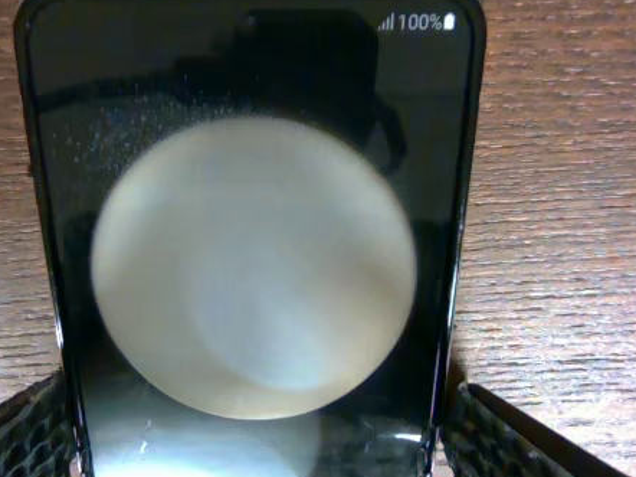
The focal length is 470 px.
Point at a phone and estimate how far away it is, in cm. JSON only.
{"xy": [151, 58], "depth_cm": 7.5}
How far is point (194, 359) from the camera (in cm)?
8.6
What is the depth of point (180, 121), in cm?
7.7
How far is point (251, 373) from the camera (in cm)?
8.7
